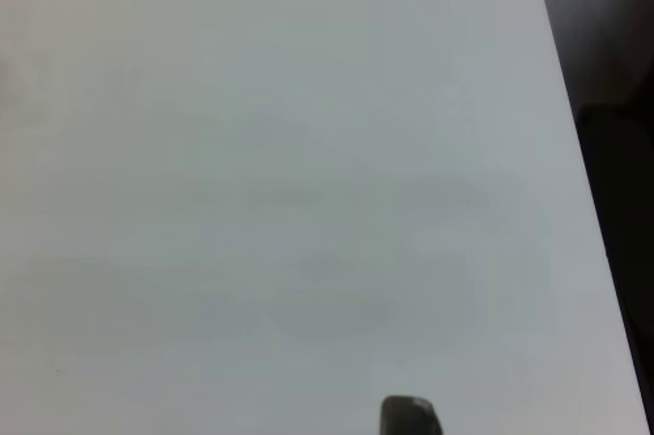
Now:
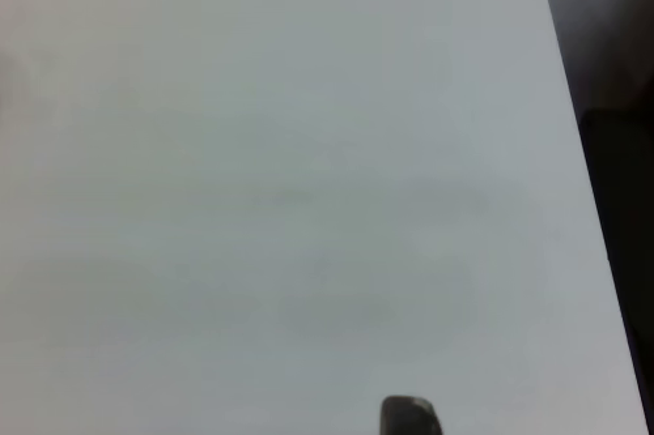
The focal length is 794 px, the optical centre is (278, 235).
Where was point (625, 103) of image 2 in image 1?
[622, 99]
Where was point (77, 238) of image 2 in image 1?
[75, 242]
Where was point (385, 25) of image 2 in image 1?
[380, 25]
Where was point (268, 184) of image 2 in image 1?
[265, 186]
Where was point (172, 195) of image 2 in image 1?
[168, 197]
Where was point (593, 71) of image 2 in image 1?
[589, 67]
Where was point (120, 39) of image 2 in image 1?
[116, 42]
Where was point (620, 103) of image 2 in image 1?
[617, 99]
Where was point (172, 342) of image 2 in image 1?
[170, 345]
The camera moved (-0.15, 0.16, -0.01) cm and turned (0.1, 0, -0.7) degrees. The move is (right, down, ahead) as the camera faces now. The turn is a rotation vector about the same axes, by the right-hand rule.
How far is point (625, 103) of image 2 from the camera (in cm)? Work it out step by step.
Same point in image 1: (622, 99)
Lens distortion: small
With the camera's turn undone = (622, 99) rotated by (-0.1, 0, 0.7) degrees = (624, 105)
Disparity in y = 105 − 103 = 2 px, too small to triangulate
Depth by eye ≈ 107.4 cm
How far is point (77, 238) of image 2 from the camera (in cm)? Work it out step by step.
Same point in image 1: (75, 242)
Lens distortion: small
With the camera's turn undone = (75, 242) rotated by (-0.1, 0, 0.7) degrees = (75, 241)
Disparity in y = 241 − 238 = 3 px, too small to triangulate
Depth by eye ≈ 51.1 cm
